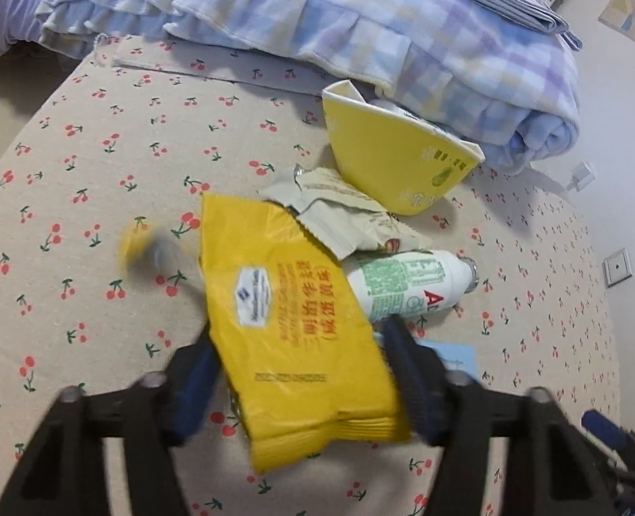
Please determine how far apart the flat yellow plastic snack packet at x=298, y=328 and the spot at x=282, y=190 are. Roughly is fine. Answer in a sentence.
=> The Euclidean distance from the flat yellow plastic snack packet at x=298, y=328 to the spot at x=282, y=190 measures 8 cm.
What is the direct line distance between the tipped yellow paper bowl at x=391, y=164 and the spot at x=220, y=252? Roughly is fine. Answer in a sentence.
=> The direct distance between the tipped yellow paper bowl at x=391, y=164 and the spot at x=220, y=252 works out to 13 cm.
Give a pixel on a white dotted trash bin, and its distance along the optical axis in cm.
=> I'd need a view that shows the white dotted trash bin, and this one doesn't.
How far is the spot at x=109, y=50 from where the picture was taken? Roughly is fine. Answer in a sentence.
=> The z-distance from the camera to the spot at x=109, y=50 is 19 cm.
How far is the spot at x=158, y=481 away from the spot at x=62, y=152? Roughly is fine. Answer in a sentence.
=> Going straight from the spot at x=158, y=481 to the spot at x=62, y=152 covers 21 cm.
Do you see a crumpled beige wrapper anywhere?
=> yep
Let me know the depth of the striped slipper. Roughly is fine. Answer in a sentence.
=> I don't see a striped slipper.
